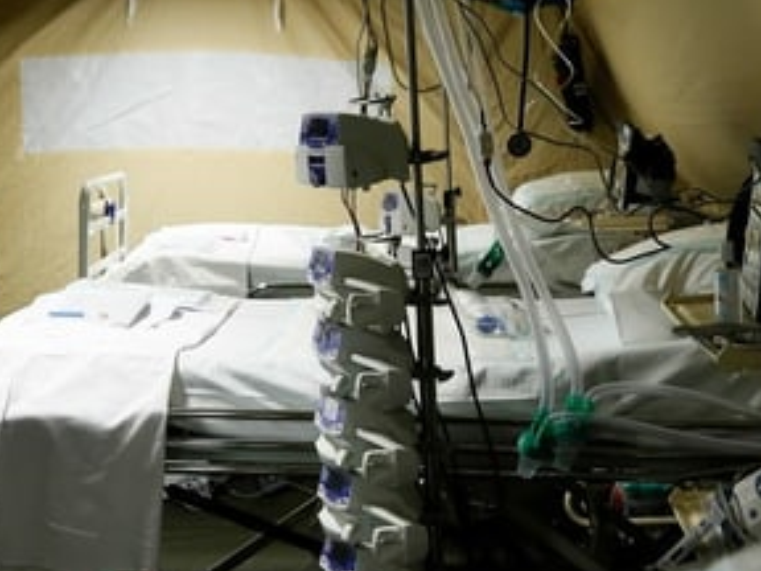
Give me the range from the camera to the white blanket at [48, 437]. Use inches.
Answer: Roughly 90.4 inches from the viewpoint.
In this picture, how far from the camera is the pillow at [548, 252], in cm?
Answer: Approximately 358.2 centimetres.
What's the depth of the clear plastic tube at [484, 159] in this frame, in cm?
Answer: Somewhere near 213.9 centimetres.
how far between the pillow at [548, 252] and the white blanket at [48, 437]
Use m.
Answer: ~1.862 metres
